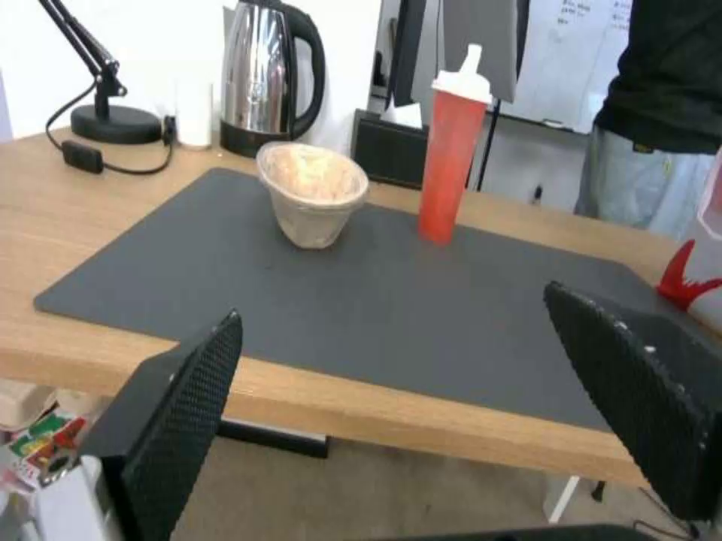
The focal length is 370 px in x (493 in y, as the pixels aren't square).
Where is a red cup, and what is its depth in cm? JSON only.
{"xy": [457, 122], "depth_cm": 51.8}
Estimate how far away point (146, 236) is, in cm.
43.4
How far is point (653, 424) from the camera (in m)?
0.077
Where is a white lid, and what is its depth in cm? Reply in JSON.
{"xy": [465, 83], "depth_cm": 50.8}
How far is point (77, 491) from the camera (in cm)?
6.2
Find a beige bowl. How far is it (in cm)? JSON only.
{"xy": [317, 186], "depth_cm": 58.1}
